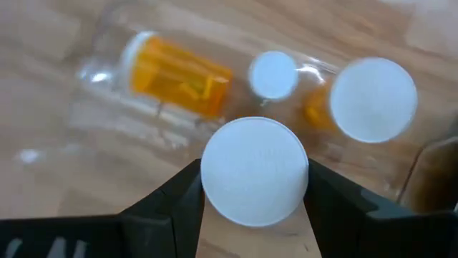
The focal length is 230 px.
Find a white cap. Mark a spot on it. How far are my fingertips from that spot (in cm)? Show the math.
Where the fingertips would meet: pixel (256, 168), depth ~ 10.9 cm
White cap: pixel (255, 170), depth ~ 9.3 cm
Ahead = object depth - fingertip depth = 9.3 - 10.9 = -1.6 cm
Right of the fingertips ~ -0.2 cm
Down from the fingertips ~ -0.2 cm
Total distance = sqrt(ahead**2 + right**2 + down**2) = sqrt((-1.6)**2 + (-0.2)**2 + (-0.2)**2) = 1.6 cm
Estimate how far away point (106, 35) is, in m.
0.204
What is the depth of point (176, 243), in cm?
6.6
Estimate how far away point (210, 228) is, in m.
0.201
